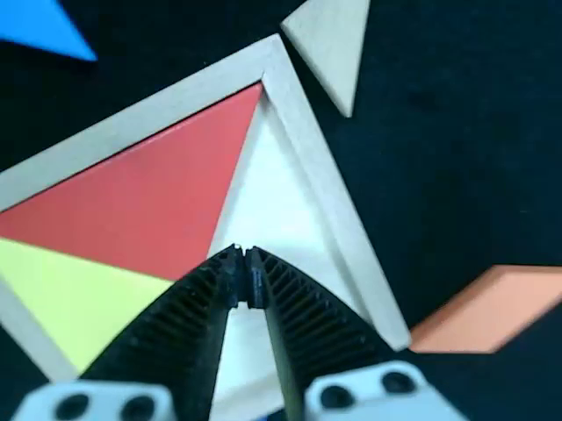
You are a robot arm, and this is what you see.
Tell me the distance from the camera to the point at (190, 117).
=> About 12.5 centimeters.
depth check: the point at (554, 403) beyond the point at (104, 219)? True or false?
=> True.
Pick the nearer of the square wooden tray at (303, 141) and the point at (439, 337).
=> The square wooden tray at (303, 141).
Depth reading at the point at (301, 77)?
=> About 13.0 centimeters.
I need to know: is the point at (131, 386) nearer the camera than the point at (458, 118) is? True or false?
=> True.
